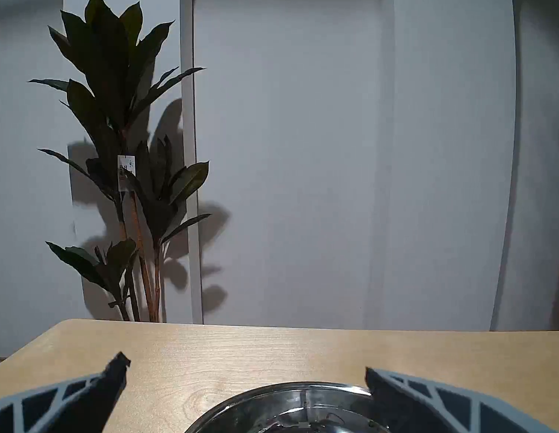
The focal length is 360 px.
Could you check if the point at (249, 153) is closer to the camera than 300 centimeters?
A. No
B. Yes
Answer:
B.
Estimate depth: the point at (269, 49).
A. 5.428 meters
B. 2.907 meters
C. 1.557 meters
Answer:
C.
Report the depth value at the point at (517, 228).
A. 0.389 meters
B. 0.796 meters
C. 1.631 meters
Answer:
C.
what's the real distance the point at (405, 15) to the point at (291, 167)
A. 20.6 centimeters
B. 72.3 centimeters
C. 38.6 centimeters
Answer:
B.
